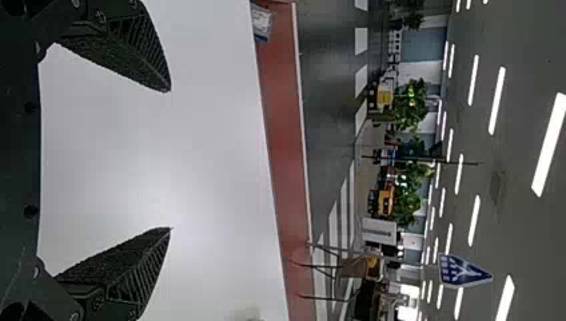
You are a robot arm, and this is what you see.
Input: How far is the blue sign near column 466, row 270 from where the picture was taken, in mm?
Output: 3118 millimeters
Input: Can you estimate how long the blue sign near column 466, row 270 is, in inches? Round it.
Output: 21 inches
